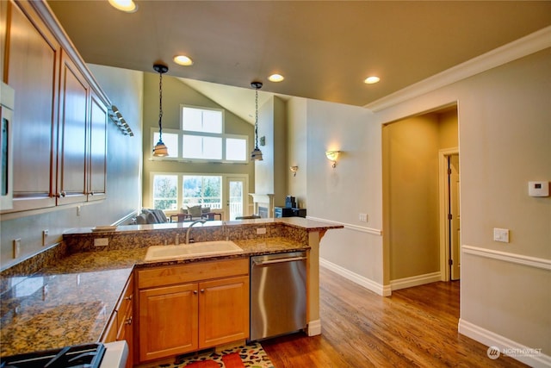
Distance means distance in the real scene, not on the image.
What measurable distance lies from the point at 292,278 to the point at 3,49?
2372 millimetres

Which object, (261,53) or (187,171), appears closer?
(261,53)

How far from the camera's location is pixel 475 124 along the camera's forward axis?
8.09ft

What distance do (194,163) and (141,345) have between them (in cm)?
768

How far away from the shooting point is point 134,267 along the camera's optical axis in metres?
1.95

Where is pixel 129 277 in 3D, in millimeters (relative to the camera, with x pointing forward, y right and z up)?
(1757, -1012, -651)

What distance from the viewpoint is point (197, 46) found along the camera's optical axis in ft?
6.68

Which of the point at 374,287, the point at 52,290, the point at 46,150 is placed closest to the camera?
the point at 46,150

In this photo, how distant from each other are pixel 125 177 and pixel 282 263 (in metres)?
4.09

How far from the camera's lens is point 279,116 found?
7848 millimetres

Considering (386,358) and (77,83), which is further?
(386,358)

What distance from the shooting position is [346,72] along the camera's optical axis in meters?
2.53

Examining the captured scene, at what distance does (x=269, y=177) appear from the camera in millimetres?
8078

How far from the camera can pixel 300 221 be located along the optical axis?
295 cm

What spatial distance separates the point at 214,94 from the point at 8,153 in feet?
28.0

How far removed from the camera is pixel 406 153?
3.81 meters

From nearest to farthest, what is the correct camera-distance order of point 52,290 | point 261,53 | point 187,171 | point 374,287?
point 52,290 < point 261,53 < point 374,287 < point 187,171

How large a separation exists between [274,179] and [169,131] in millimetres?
4175

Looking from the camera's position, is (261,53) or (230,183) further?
(230,183)

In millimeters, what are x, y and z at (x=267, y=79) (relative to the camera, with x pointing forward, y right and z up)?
(2674, -86, 1099)

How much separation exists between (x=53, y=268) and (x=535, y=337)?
3.77 m

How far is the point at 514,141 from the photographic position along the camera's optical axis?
7.16 feet

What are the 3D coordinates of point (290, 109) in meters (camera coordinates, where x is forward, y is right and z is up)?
(7.73, 0.46, 2.26)
